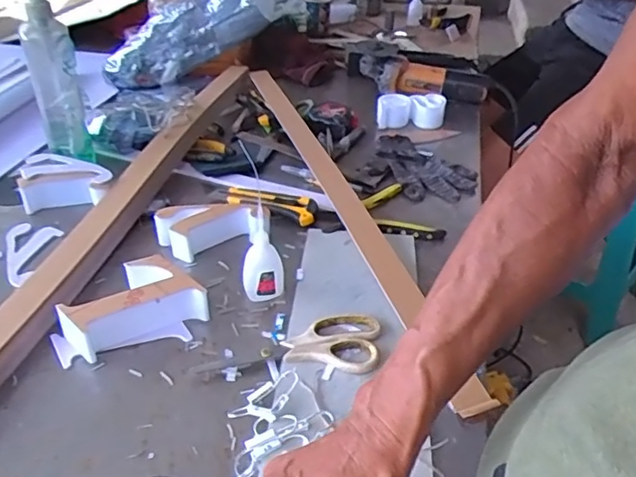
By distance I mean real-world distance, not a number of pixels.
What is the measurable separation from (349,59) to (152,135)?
0.55 meters

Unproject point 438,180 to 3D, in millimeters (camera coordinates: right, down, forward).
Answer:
(184, -88, 879)

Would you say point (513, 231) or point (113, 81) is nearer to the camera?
point (513, 231)

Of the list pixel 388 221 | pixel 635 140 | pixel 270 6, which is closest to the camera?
pixel 635 140

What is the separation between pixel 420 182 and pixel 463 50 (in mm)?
733

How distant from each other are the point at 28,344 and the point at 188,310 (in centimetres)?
15.6

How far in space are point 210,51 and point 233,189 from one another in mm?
452

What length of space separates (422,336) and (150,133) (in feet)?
2.22

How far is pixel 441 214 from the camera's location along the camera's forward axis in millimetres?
808

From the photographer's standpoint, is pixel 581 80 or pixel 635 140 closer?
pixel 635 140

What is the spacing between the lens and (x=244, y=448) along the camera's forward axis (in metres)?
0.48

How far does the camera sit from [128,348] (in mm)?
581

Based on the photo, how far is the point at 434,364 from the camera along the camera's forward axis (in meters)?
0.35

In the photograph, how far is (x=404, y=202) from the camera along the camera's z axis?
83.2cm

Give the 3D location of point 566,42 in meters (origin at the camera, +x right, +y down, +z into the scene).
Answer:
(0.579, -0.456, 1.348)

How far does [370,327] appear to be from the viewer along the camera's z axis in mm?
601

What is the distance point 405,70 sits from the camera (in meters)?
1.16

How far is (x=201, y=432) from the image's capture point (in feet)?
1.63

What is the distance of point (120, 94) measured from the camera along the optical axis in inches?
44.15

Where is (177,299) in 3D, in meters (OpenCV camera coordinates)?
(-0.143, 0.062, 0.586)

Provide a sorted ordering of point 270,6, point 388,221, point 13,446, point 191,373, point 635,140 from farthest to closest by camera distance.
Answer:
point 270,6
point 388,221
point 191,373
point 13,446
point 635,140

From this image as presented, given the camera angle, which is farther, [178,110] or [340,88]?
[340,88]

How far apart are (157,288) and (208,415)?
14.8 cm
